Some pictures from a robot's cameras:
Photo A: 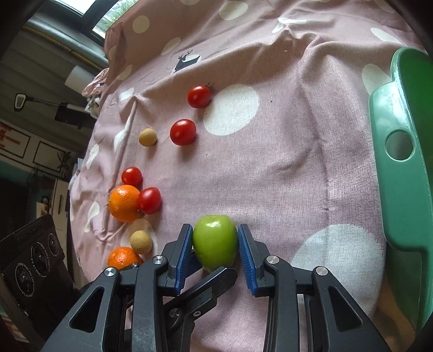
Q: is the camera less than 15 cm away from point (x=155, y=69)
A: nope
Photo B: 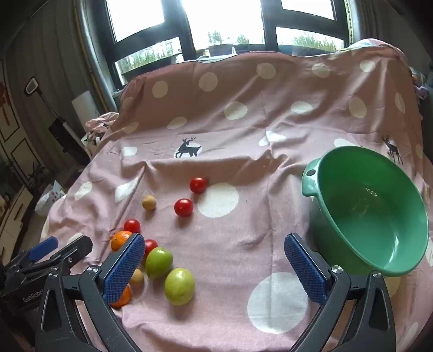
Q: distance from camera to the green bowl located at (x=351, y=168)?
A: 19.3 cm
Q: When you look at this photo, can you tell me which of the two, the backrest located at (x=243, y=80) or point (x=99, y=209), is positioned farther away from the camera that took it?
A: the backrest located at (x=243, y=80)
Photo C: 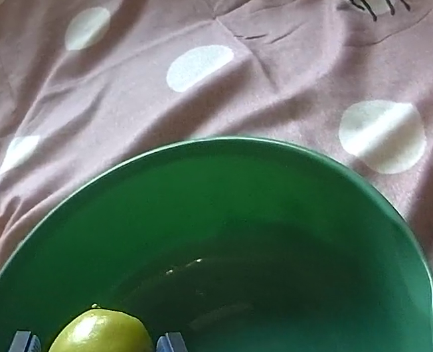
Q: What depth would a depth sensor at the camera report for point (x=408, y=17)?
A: 34.5 cm
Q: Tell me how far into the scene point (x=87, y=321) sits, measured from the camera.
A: 11.0 cm
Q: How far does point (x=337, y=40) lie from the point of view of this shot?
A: 33.2 cm
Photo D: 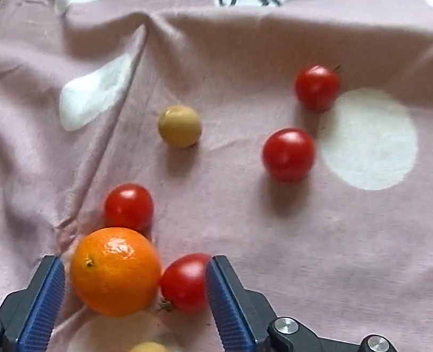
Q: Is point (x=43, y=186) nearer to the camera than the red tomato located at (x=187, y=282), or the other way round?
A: the red tomato located at (x=187, y=282)
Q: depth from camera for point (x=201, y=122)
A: 21.2 cm
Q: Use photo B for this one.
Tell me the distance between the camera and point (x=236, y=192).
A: 27.7 cm
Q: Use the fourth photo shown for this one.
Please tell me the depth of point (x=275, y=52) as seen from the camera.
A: 20.8 cm
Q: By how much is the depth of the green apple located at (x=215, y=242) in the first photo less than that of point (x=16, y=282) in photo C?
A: 8.4 cm
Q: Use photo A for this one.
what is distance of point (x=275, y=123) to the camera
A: 13.7 cm
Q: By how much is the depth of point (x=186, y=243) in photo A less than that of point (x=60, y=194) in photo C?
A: 18.6 cm
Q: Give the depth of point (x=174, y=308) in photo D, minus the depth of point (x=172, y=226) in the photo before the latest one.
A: -7.6 cm
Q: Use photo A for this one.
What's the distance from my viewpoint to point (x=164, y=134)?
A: 21.4 cm
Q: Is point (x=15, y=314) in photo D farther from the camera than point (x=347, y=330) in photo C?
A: nope
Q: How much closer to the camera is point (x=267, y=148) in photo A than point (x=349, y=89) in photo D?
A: 6.7 cm
